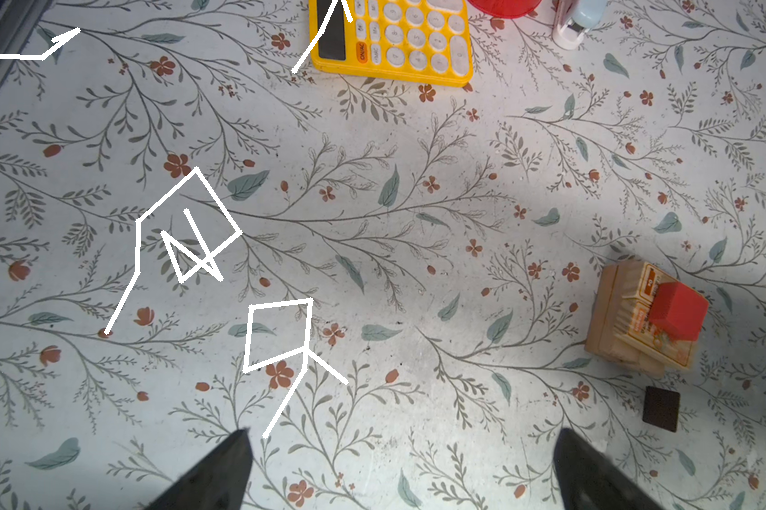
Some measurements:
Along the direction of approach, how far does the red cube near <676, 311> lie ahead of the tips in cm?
12.2
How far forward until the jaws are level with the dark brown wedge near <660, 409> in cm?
11.8
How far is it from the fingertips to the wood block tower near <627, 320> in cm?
22.4
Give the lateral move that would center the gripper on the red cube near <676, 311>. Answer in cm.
right 20.1
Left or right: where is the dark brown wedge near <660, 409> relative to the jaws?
right
